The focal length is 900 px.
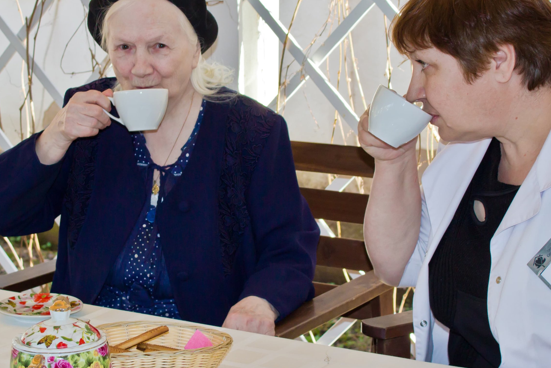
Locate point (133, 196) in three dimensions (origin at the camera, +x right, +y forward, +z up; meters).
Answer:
(-0.28, 1.76, -0.02)

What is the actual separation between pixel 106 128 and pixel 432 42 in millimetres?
756

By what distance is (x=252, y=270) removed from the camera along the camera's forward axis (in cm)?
182

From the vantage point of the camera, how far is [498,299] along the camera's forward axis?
1.37 m

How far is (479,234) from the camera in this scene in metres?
1.48

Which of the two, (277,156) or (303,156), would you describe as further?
(303,156)

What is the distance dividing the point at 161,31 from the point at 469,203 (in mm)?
674

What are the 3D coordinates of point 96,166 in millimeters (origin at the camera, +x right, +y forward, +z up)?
(-364, 1817, 35)

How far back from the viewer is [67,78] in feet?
13.1

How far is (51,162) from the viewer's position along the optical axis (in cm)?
169

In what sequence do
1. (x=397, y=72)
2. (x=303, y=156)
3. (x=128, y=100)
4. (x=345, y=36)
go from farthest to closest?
(x=397, y=72) > (x=345, y=36) > (x=303, y=156) > (x=128, y=100)

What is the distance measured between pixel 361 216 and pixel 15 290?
79 centimetres

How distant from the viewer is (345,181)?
96.2 inches

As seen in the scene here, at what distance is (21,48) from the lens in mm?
2417

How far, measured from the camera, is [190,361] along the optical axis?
1.09 metres

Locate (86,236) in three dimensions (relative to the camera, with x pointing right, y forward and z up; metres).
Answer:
(-0.37, 1.77, -0.10)

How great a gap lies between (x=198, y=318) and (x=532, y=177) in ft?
2.33

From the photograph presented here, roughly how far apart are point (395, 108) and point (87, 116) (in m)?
0.56

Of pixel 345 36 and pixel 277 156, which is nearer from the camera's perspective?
pixel 277 156

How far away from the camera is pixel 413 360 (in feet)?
3.98

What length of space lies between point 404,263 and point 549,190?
358 millimetres

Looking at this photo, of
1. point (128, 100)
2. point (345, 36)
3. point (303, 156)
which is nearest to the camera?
point (128, 100)

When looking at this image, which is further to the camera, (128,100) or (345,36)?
(345,36)
